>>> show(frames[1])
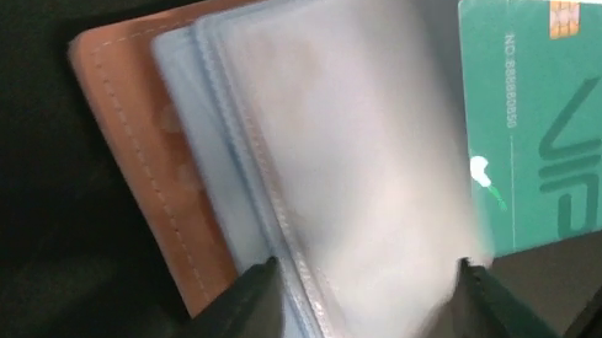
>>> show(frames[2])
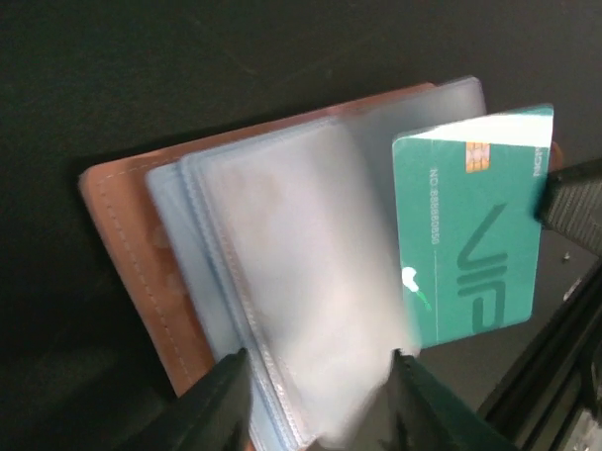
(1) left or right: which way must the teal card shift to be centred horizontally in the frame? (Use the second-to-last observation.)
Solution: left
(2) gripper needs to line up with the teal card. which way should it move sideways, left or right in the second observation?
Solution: right
